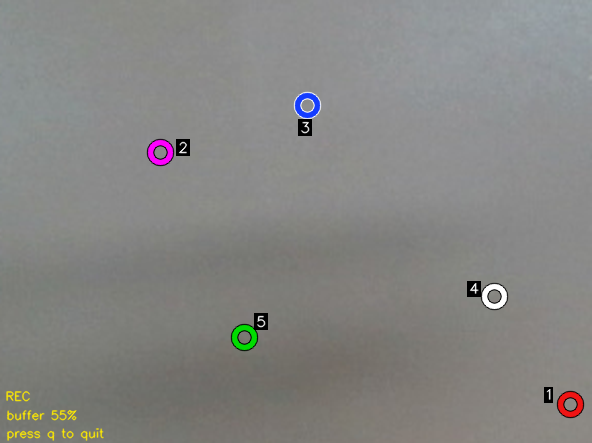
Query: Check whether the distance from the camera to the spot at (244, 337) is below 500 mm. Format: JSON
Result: {"value": false}
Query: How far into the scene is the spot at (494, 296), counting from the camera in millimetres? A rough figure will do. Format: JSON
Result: {"value_mm": 621}
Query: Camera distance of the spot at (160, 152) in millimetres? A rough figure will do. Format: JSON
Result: {"value_mm": 656}
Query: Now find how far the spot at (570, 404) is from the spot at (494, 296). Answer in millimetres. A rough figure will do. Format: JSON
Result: {"value_mm": 112}
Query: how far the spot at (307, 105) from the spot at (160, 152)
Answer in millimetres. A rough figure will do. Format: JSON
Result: {"value_mm": 124}
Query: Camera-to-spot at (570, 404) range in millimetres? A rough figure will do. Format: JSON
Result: {"value_mm": 622}
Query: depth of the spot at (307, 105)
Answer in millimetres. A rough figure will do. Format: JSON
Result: {"value_mm": 627}
